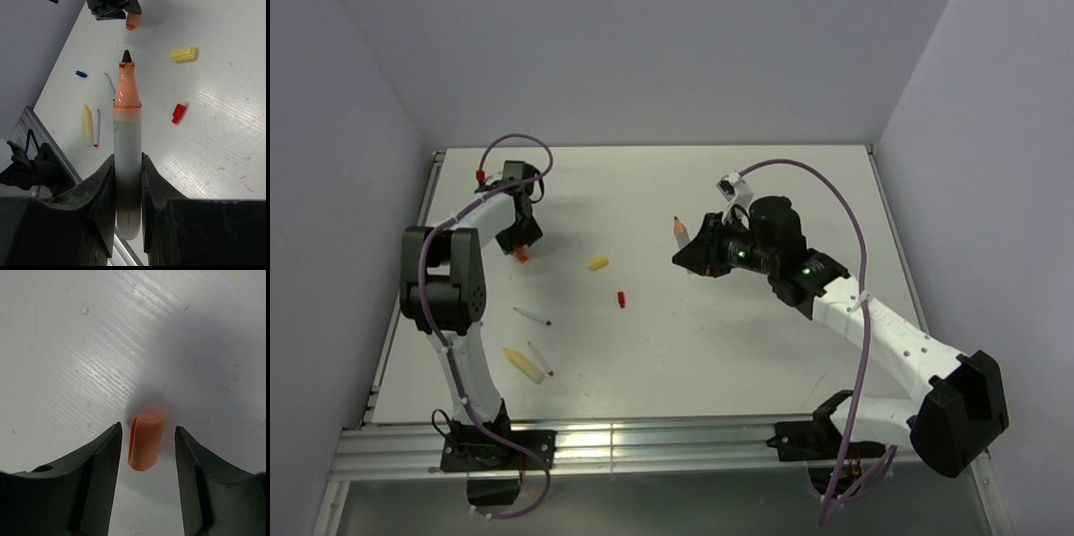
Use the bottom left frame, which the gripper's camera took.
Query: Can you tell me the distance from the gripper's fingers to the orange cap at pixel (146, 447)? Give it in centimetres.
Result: 1.2 cm
